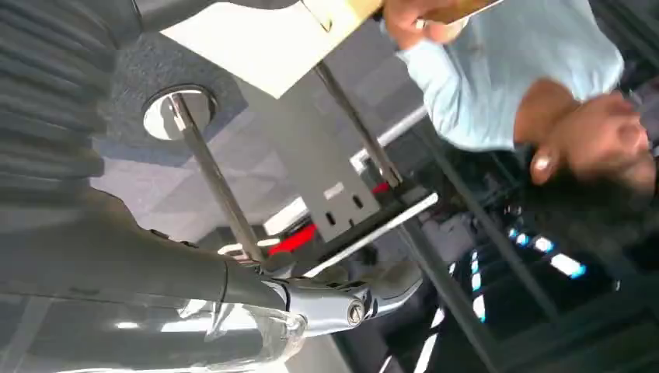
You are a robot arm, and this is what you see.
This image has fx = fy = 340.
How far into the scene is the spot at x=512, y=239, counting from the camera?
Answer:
Roughly 3.37 m from the viewpoint.
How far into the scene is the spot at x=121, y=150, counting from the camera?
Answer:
Roughly 1.72 m from the viewpoint.
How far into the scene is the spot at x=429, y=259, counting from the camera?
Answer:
Roughly 3.49 m from the viewpoint.
